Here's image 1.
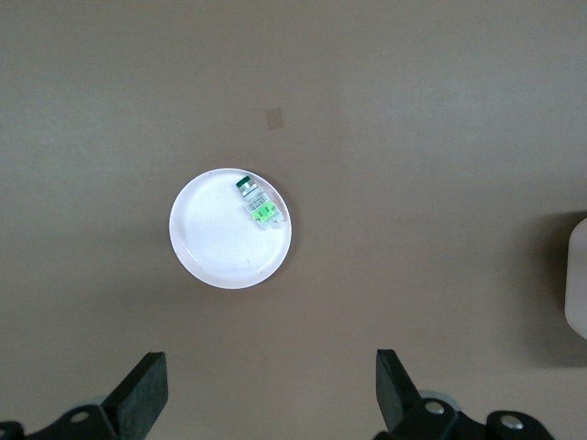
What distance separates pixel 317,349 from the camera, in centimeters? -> Roughly 58.9 centimetres
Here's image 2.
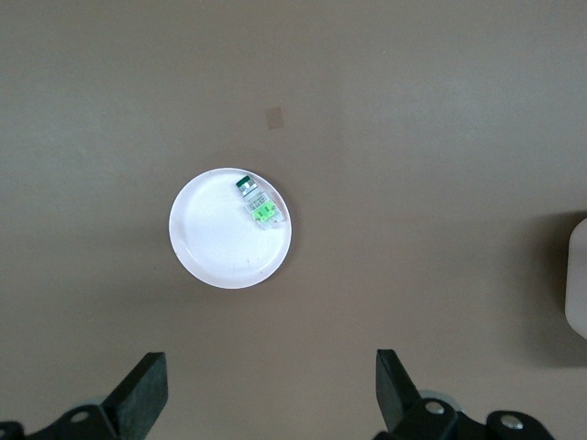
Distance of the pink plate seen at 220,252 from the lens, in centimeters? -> Roughly 56.1 centimetres
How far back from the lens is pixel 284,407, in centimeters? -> Roughly 60.9 centimetres
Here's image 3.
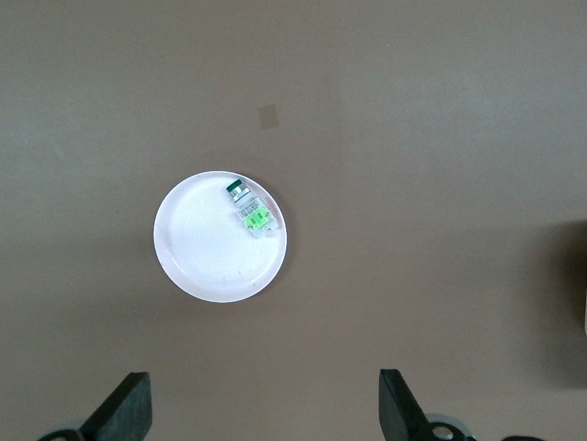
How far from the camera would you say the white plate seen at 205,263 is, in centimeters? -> Roughly 56.0 centimetres
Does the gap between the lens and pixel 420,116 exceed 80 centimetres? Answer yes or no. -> No
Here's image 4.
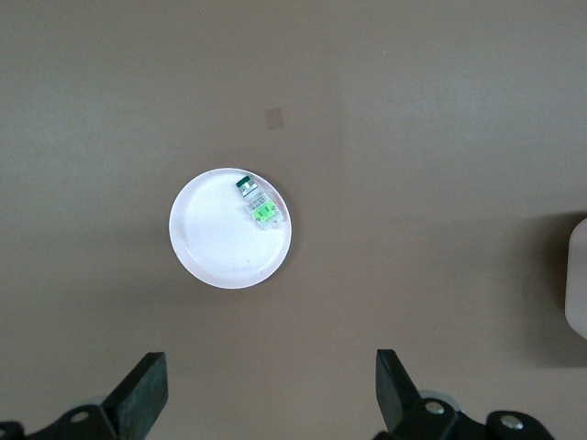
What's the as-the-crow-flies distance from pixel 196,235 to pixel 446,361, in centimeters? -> Roughly 46.0 centimetres
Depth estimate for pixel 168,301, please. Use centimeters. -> Roughly 58.0 centimetres
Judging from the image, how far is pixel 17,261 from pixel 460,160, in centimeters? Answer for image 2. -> Roughly 71.9 centimetres
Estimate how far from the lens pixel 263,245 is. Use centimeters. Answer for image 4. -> Roughly 55.6 centimetres
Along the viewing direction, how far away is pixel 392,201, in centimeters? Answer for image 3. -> Roughly 54.5 centimetres
